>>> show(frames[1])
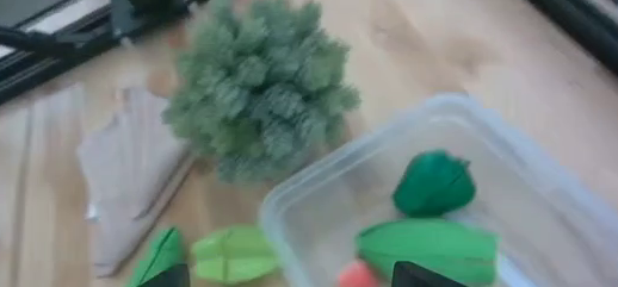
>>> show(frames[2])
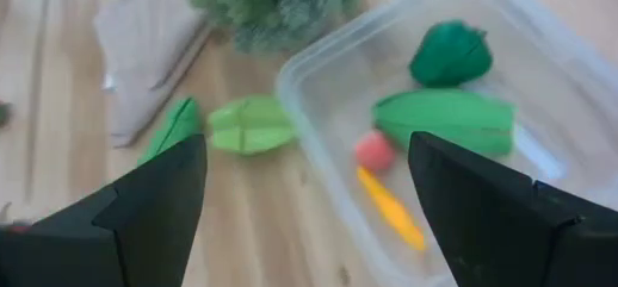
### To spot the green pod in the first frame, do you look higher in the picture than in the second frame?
No.

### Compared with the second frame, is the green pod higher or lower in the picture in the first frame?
Lower.

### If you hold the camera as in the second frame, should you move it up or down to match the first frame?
Up.

